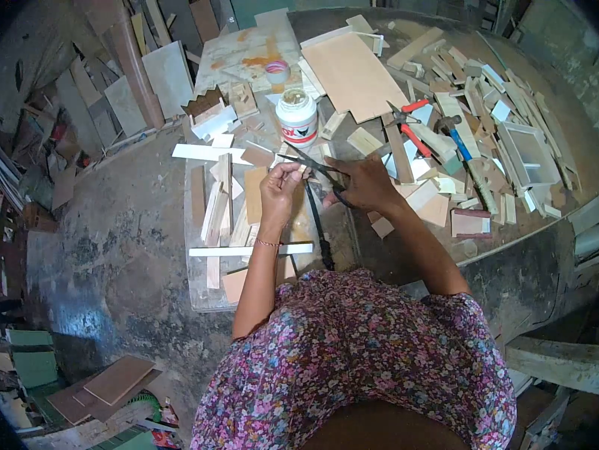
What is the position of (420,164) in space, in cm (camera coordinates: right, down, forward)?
(28.4, -14.0, 47.2)

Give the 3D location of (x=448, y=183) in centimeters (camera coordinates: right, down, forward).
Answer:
(36.8, -10.2, 47.6)

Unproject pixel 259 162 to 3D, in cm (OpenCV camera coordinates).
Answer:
(-11.0, -17.1, 61.2)

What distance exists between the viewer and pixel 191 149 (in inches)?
25.52

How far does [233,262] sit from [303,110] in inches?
15.69

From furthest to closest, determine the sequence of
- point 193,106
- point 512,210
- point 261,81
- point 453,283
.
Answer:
point 261,81 → point 193,106 → point 512,210 → point 453,283

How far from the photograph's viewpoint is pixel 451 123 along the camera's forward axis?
0.473 metres

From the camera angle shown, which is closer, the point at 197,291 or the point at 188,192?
the point at 197,291

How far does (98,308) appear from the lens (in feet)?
5.501

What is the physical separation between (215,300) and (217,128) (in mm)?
494

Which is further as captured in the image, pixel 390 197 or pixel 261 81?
pixel 261 81

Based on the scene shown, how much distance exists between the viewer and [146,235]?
1630 millimetres

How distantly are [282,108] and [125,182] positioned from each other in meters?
2.289

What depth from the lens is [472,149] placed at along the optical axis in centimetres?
46.1

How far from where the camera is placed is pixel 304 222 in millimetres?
555

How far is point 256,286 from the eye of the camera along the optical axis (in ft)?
1.164

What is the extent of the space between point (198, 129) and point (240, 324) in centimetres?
55.7

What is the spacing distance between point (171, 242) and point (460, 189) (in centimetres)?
179.0

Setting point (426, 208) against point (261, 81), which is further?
point (261, 81)

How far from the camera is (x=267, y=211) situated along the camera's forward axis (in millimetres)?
347

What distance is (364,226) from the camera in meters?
0.481

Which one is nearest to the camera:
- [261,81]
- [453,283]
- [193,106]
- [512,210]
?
[453,283]

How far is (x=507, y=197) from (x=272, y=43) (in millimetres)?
1049
